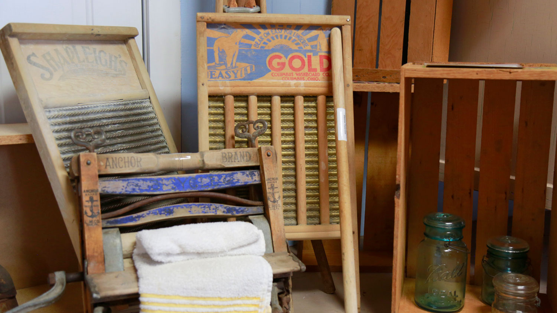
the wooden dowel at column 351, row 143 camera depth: 1404 mm
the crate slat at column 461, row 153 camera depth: 1493 mm
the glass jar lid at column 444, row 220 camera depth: 1351 mm
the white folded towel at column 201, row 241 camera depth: 1117 mm
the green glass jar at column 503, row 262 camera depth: 1372 mm
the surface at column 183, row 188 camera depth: 1204 mm
